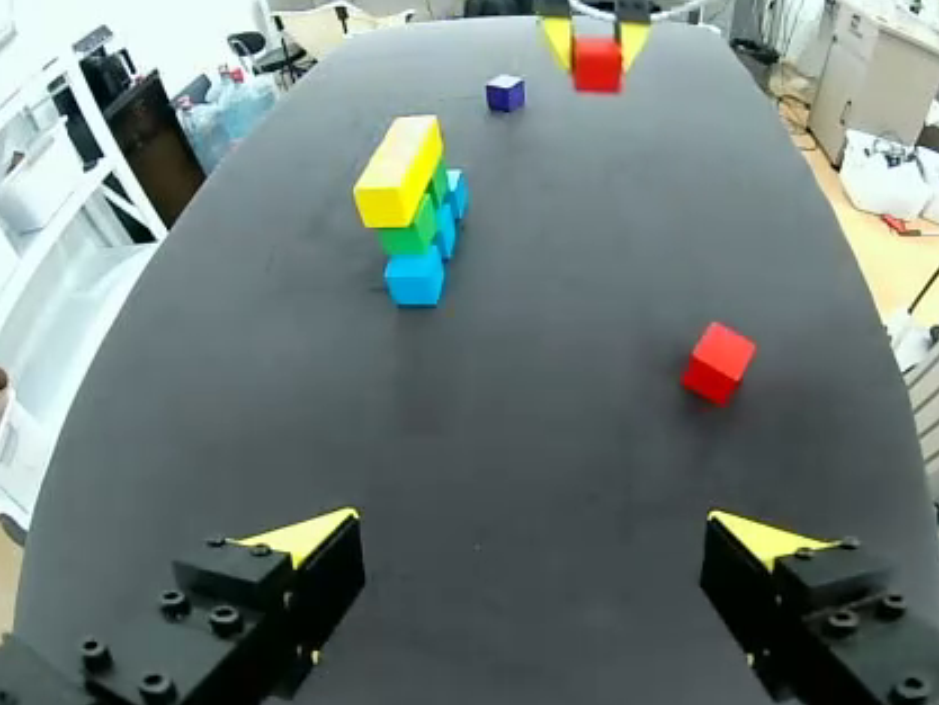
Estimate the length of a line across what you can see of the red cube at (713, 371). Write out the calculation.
Actual span ~ 4.1 cm
Edges: (702, 394), (733, 331)
Span in the image = sqrt((733 - 702)**2 + (394 - 331)**2) = 70 px
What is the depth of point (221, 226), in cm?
39.6
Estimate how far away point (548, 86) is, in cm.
51.3
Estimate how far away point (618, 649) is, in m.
0.19
